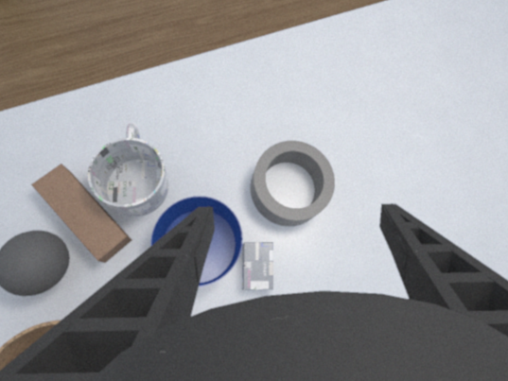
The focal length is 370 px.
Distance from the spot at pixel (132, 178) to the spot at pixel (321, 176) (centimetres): 24.4 centimetres
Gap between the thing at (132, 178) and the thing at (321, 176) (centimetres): 10.5 centimetres
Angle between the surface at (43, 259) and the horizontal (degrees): 36 degrees
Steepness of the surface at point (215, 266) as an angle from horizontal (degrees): 0 degrees
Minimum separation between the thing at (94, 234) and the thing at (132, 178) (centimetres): 0.7 centimetres
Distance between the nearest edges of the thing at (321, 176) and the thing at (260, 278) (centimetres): 2.7 centimetres
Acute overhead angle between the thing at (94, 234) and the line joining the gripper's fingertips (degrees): 45 degrees
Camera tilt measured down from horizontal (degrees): 74 degrees
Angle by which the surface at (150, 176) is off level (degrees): 0 degrees
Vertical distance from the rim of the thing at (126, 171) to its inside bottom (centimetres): 6.4 centimetres
